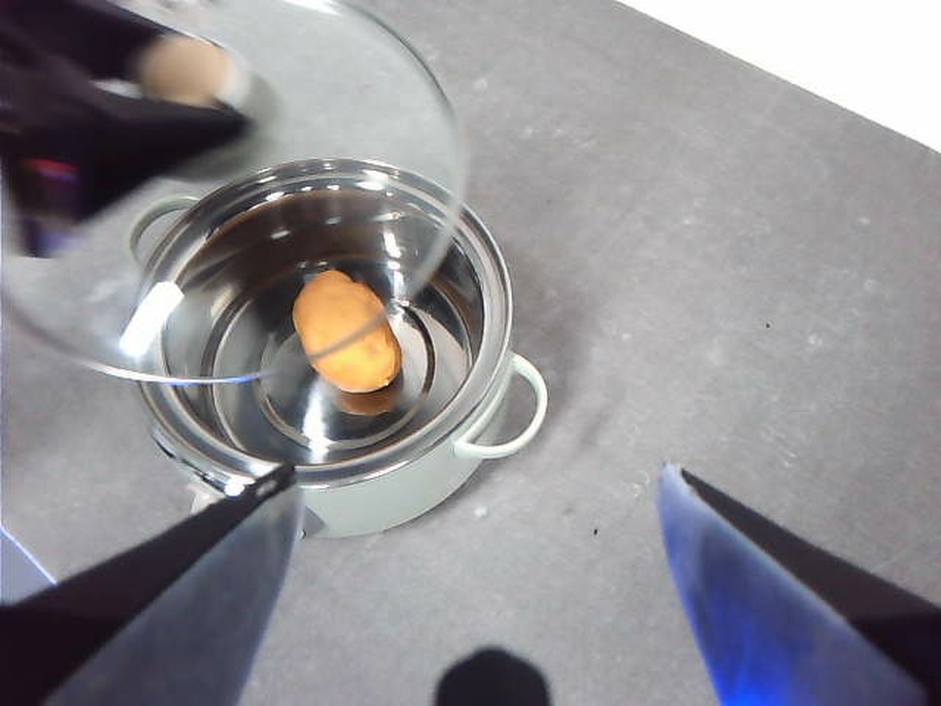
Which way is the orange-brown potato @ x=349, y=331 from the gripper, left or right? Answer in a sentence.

From the hand's current position, the orange-brown potato @ x=349, y=331 is to the left.

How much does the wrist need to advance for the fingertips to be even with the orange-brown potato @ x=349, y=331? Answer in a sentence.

Ignoring sideways offset, the orange-brown potato @ x=349, y=331 is ahead of the fingertips along the gripper's axis by 11.8 in.

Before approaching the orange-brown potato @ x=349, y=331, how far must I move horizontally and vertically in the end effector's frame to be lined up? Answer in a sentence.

In the tool frame, pointing the fingers straight at the orange-brown potato @ x=349, y=331 calls for a shift of 3.4 in left and 2.9 in down.

